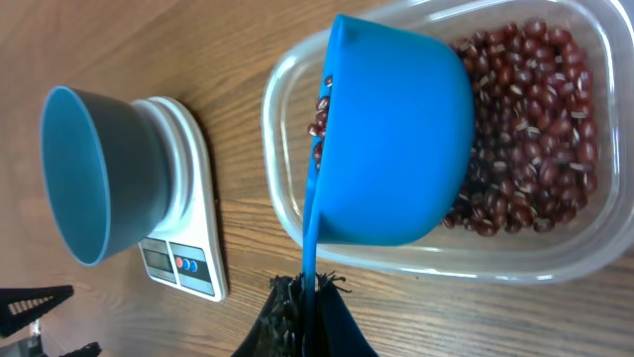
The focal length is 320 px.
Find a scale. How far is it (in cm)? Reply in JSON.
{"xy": [179, 248], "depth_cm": 35.3}
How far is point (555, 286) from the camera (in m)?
0.172
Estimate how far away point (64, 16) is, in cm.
52.4
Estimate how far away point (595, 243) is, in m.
0.104
